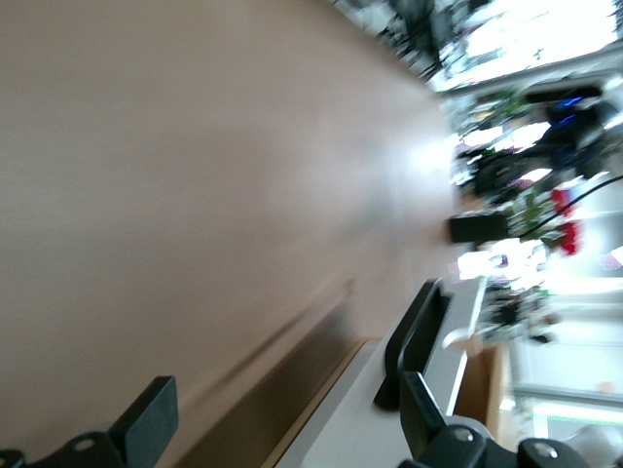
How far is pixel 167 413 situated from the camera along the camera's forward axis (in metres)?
0.14

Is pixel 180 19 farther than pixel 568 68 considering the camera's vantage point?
No

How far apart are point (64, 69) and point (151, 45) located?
0.265 feet

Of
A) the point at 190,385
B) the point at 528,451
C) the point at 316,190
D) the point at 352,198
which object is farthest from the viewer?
the point at 352,198

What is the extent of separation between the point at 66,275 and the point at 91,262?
17 mm

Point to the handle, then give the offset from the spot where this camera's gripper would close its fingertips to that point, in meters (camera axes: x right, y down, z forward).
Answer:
(414, 336), offset (0.115, 0.041, 0.232)

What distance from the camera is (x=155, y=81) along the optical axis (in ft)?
0.98

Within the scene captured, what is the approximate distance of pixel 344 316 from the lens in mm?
555

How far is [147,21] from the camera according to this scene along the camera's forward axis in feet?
0.97

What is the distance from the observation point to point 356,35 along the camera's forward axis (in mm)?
704

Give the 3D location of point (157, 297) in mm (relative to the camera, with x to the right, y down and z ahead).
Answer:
(-118, 45, 283)

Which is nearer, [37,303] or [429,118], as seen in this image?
[37,303]

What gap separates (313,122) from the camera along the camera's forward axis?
0.53 metres

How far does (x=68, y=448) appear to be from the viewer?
10.2 cm

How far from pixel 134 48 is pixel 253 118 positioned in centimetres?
14.2

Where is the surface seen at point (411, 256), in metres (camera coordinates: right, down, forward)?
(0.227, 0.044, 0.888)

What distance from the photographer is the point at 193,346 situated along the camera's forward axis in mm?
308

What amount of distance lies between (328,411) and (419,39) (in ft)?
3.49
